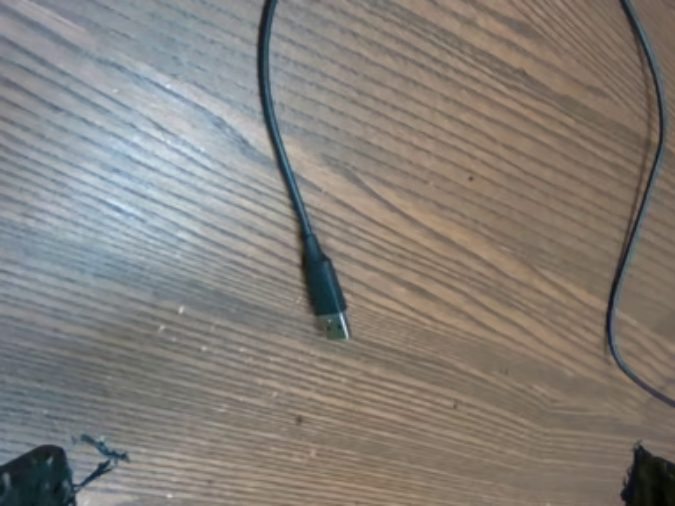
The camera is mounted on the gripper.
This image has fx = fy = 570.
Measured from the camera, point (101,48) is 212 mm away.
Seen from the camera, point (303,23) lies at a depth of 251 mm.
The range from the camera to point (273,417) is 262 mm.
